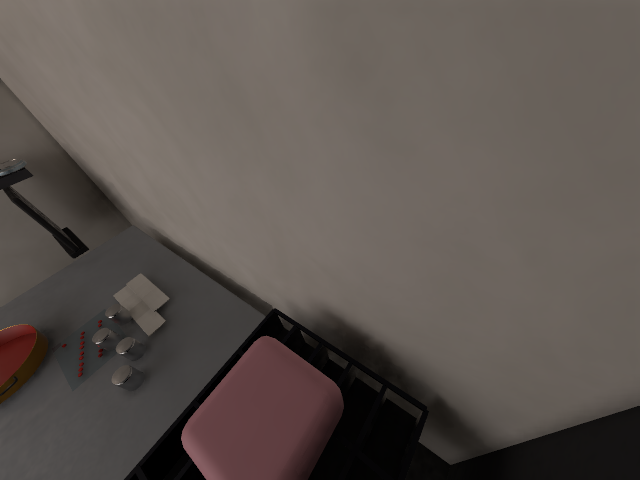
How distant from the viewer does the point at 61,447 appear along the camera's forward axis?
3.303 feet

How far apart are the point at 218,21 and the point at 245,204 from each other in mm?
440

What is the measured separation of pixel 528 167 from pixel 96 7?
0.903 meters

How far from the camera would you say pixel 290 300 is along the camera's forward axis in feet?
3.661

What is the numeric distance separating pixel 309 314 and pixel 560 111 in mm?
998

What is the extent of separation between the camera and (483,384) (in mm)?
622

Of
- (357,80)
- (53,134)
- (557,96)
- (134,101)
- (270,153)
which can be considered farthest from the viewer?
(53,134)

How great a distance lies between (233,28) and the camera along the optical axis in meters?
0.386

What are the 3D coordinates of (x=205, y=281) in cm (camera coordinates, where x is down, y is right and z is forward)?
(25.5, -70.2, 152.5)

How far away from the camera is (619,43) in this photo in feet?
0.632

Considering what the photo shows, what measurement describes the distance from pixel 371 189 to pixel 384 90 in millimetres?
154

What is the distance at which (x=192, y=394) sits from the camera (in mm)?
1078

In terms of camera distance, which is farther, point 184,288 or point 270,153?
point 184,288

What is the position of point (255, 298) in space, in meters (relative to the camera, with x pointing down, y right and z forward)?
(0.354, -0.390, 1.504)

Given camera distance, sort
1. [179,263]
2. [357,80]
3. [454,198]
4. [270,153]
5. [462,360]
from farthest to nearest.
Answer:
[179,263]
[462,360]
[270,153]
[454,198]
[357,80]

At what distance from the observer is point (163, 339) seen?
1286 millimetres

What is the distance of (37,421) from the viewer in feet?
3.577

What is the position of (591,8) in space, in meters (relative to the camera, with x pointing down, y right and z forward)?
(-0.177, 0.207, 0.190)

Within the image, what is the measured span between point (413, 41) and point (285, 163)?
0.313m

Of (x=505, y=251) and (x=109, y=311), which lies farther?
(x=109, y=311)

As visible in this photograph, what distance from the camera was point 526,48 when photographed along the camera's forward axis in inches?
8.75

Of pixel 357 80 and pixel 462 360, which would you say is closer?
pixel 357 80

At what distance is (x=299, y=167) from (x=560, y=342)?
0.543 m
